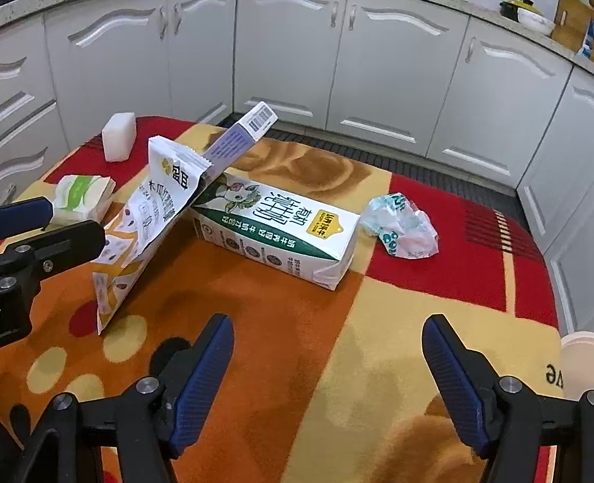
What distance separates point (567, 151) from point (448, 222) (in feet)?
3.30

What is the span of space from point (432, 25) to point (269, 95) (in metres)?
0.75

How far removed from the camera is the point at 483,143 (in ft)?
3.73

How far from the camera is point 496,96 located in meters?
0.98

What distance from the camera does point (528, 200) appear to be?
42.26 inches

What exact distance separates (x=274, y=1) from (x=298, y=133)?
61.1cm

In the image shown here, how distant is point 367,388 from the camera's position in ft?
0.58

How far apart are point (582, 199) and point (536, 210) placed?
301 mm

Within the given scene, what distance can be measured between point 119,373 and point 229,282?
0.332 ft

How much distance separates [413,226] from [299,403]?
15.5cm

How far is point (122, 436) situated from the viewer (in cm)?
5.7

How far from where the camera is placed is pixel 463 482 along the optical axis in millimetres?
132

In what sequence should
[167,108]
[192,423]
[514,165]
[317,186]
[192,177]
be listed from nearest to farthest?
[192,423]
[192,177]
[317,186]
[167,108]
[514,165]

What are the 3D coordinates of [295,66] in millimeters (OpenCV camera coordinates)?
(-18, -716, 1183)

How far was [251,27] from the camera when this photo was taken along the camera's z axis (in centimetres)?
110.5

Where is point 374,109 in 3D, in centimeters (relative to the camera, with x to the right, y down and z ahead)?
(31.0, -54.0, 121.7)

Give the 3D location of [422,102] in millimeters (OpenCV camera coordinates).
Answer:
(488, -552, 1117)

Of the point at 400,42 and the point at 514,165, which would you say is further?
the point at 514,165

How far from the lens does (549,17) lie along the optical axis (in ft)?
2.98

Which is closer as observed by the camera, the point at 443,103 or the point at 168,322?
the point at 168,322

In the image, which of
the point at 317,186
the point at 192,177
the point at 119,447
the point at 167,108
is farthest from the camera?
the point at 167,108

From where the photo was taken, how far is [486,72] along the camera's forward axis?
0.94 metres
